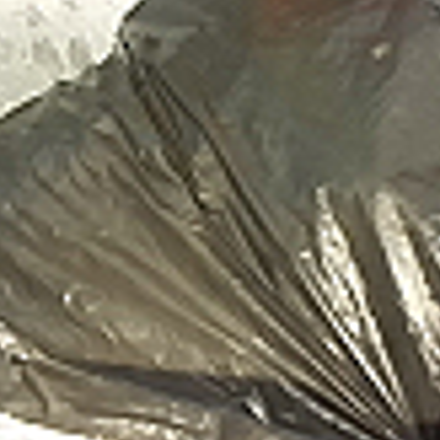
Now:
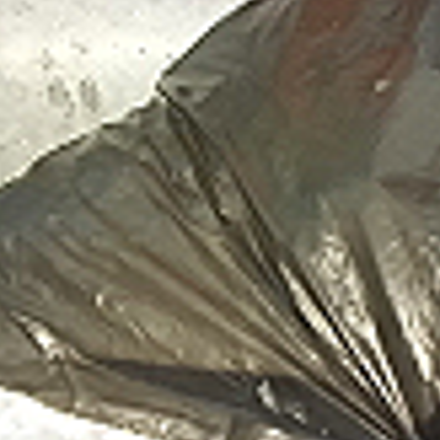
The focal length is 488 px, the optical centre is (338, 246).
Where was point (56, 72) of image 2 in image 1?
[43, 29]
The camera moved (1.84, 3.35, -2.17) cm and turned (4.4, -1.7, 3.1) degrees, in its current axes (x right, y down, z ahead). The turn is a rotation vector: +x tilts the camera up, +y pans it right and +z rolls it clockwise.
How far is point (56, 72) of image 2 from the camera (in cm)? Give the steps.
In image 1: (43, 29)
Lens distortion: small
Corrected for the turn = (43, 29) rotated by (-4.4, 1.7, -3.1) degrees = (61, 91)
Parallax in y = 91 - 72 = 19 px
Pixels from centre = 91 - 246 = -155 px
Depth = (focal length * move down - pixels from centre * move ahead) / parallax = (488 * 3.35 - (-155) * (-2.17)) / 19 = (1634.8 - 336.35) / 19 = 1298.45 / 19 = 68.3 cm
